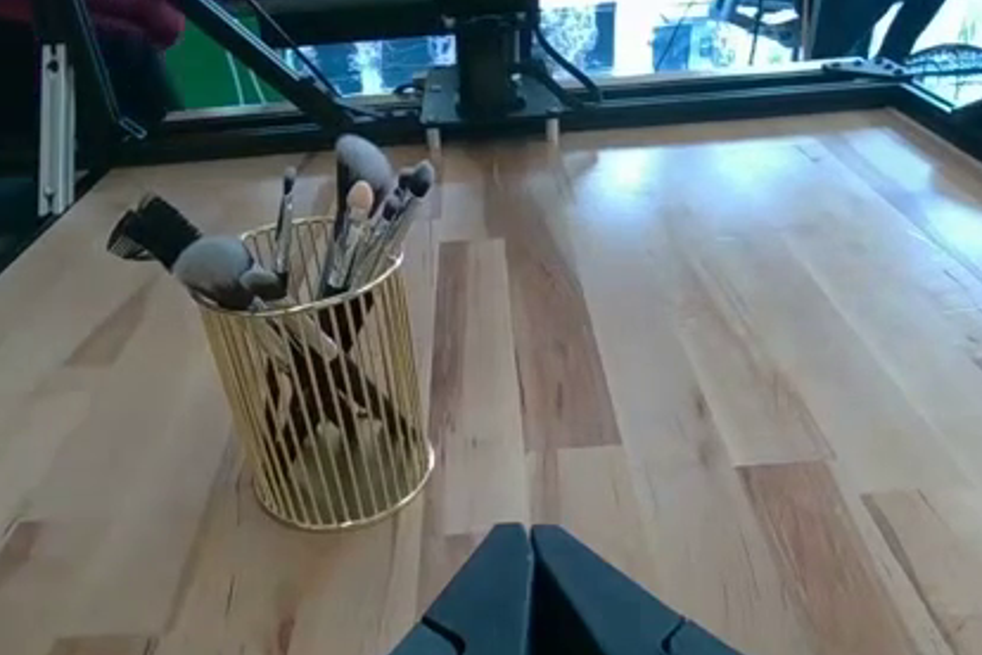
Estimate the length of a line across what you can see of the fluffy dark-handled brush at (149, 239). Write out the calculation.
True span ≈ 2.4 cm
Edges: (132, 260), (177, 209)
Span in the image = √((177 − 132)² + (260 − 209)²) = 68 px
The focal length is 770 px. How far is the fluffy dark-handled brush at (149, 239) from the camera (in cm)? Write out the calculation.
Depth = focal length × true span / span in the image = 770 × 2.4 / 68 = 27.2 cm
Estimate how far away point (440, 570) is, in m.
0.293
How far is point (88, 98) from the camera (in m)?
0.675
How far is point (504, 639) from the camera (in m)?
0.071
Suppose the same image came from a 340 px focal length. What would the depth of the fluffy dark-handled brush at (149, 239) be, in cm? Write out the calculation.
Depth = focal length × true span / span in the image = 340 × 2.4 / 68 = 12.0 cm
